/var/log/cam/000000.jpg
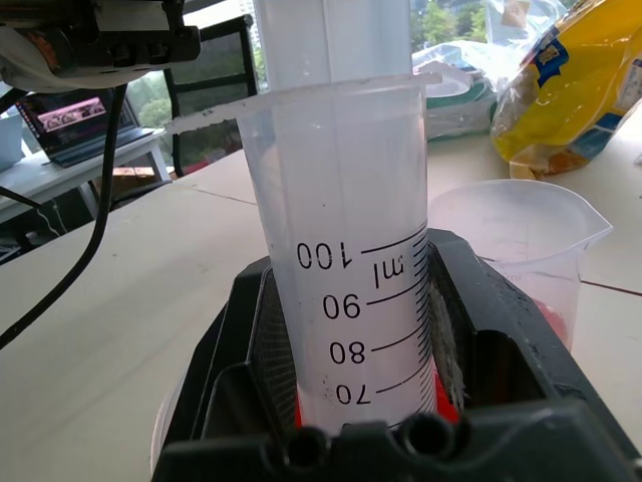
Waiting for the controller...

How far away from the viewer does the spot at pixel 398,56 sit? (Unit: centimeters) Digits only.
6.7
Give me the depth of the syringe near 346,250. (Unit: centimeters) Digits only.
6.9
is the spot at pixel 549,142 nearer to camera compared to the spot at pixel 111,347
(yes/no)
no
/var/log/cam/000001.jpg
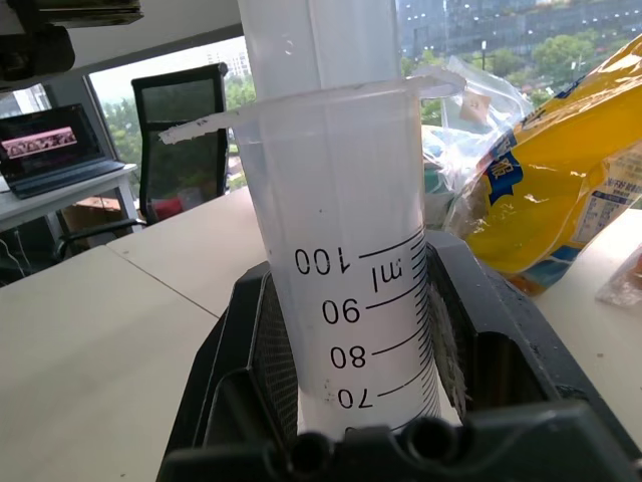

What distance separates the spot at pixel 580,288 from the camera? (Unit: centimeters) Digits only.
33.1
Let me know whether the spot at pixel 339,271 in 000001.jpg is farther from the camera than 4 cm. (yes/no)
yes
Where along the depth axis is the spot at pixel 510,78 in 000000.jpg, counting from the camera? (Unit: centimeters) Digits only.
45.0
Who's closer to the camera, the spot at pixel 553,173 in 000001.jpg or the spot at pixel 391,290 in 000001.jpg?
spot at pixel 391,290 in 000001.jpg
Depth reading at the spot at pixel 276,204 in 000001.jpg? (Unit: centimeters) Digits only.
7.0
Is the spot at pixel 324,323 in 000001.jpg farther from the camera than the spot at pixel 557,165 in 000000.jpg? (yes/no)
no
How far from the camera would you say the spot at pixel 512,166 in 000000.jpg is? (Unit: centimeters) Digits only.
37.8
